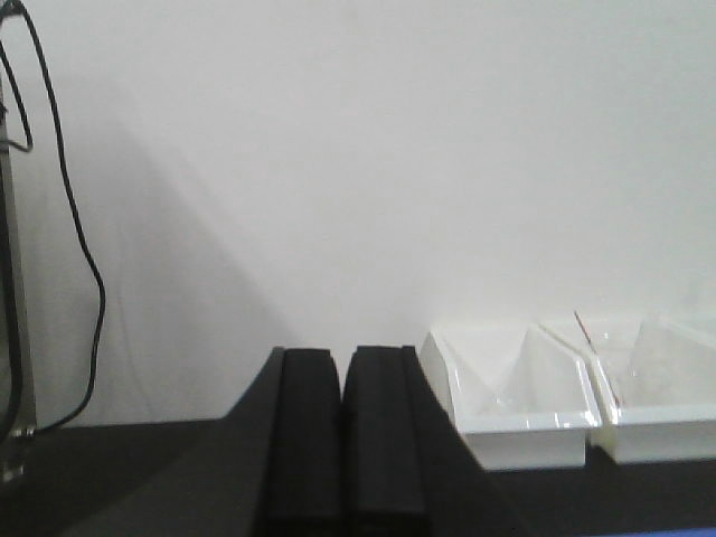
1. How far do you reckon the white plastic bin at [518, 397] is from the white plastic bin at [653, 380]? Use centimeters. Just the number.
18.0
